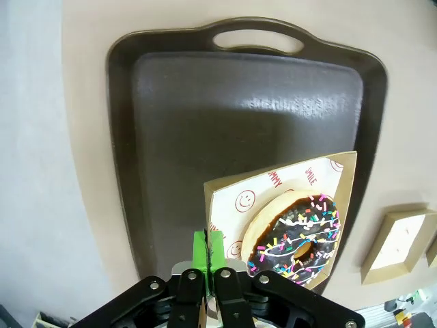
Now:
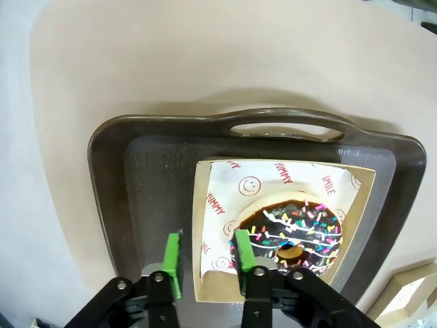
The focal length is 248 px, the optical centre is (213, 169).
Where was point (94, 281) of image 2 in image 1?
[93, 209]
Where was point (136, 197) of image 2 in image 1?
[138, 107]
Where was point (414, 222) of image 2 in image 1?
[397, 152]
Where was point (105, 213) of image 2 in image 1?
[110, 121]
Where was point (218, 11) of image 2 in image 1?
out of view
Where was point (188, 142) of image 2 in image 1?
[182, 56]
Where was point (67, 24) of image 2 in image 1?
out of view
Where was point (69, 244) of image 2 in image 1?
[73, 167]
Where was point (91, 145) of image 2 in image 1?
[105, 58]
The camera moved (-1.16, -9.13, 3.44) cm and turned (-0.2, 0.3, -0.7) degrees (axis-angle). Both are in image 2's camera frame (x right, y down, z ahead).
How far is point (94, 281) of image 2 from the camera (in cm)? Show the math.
In image 1: (93, 209)
Lens distortion: too large to triangulate
Depth by eye ≈ 26.7 cm
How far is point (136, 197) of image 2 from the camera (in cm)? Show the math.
In image 1: (138, 107)
Lens distortion: too large to triangulate
Depth by eye ≈ 21.1 cm
